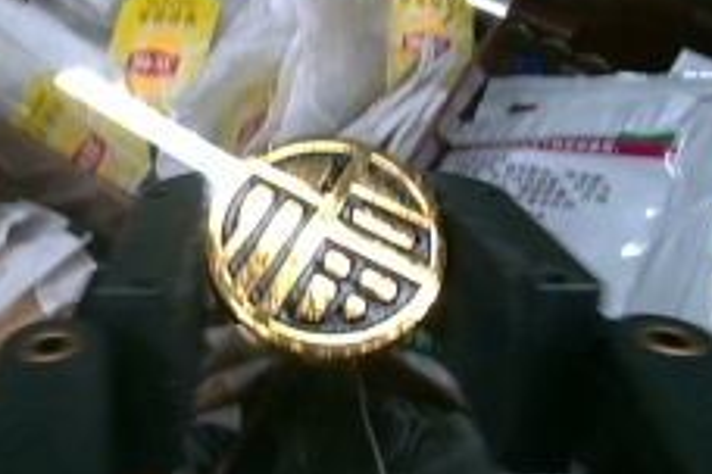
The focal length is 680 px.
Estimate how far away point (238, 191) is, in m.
0.09
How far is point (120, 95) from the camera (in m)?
0.15
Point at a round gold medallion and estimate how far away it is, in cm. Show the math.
Pixel: (326, 241)
Endpoints: (324, 141), (324, 357)
Size in the image = 357 − 141 = 216 px
True size ≈ 3.0 cm
Depth = focal length × true size / size in the image = 680 × 3.0 / 216 = 9.4 cm
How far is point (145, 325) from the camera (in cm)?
7.2
